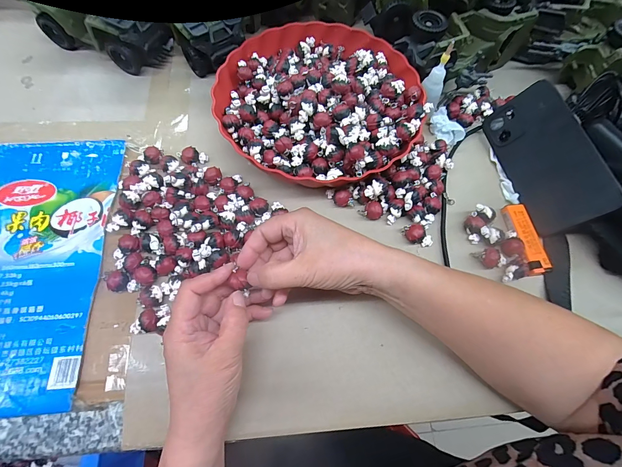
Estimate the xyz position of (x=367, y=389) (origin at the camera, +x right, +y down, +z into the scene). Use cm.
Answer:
(5.1, 14.1, 28.1)

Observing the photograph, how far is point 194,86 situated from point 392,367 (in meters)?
0.430

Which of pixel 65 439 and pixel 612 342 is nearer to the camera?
pixel 612 342

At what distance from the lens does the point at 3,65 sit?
439 millimetres

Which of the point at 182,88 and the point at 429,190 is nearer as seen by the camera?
the point at 429,190

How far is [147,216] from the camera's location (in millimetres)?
328

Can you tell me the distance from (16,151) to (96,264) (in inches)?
7.49

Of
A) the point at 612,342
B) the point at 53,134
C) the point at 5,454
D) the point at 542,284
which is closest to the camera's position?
the point at 612,342

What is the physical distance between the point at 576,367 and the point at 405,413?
13.5cm

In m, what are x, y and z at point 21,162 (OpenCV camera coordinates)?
(-0.340, -0.084, 0.365)

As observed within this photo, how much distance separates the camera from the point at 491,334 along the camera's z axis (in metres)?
0.243

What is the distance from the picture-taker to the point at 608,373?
8.83 inches

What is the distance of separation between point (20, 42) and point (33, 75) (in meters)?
0.075

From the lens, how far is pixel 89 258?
320 mm

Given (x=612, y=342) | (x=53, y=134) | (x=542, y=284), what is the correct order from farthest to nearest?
(x=53, y=134) > (x=542, y=284) > (x=612, y=342)

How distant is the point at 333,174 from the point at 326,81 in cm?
12.0

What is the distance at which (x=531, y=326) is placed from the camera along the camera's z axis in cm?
23.6

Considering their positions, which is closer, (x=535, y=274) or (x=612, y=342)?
(x=612, y=342)

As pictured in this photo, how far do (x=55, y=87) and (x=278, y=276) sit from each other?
441mm

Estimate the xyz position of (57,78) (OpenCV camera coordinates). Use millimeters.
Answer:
(-353, -217, 433)

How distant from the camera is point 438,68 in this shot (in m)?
0.365

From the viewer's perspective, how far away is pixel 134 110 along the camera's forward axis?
1.350 feet

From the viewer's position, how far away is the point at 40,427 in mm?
268
